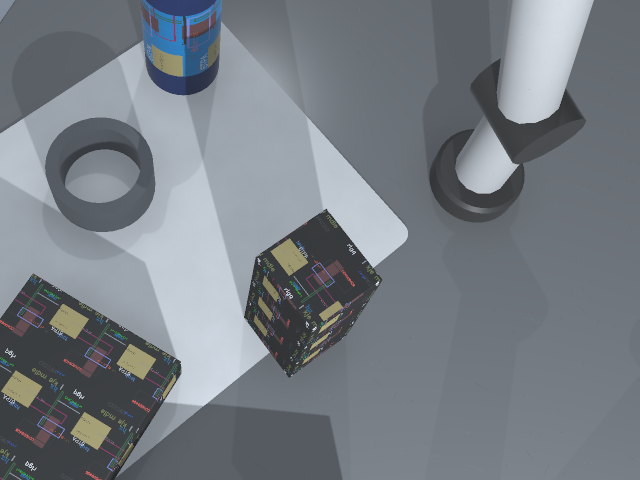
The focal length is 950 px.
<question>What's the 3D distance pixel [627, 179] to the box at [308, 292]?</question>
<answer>45.6 centimetres</answer>
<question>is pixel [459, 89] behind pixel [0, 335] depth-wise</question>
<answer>yes</answer>
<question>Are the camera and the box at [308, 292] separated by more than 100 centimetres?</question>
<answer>no</answer>
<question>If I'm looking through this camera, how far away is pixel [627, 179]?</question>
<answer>101.7 centimetres</answer>
